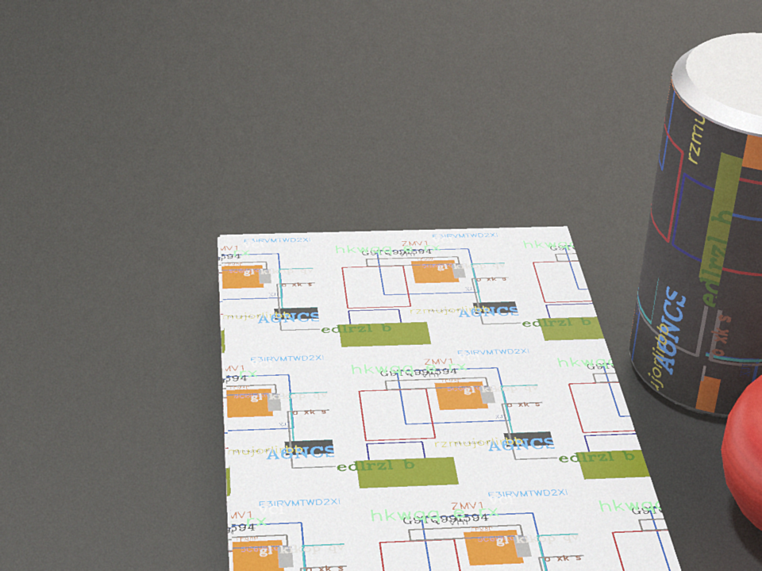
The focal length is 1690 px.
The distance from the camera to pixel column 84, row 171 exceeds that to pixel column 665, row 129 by 15.1 cm.
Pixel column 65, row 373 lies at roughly 60.6 cm from the camera.
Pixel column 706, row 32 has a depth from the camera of 83.8 cm.
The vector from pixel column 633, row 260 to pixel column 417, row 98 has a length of 15.0 cm.
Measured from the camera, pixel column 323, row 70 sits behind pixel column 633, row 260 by 11.7 cm.
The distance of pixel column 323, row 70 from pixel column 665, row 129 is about 26.5 cm.
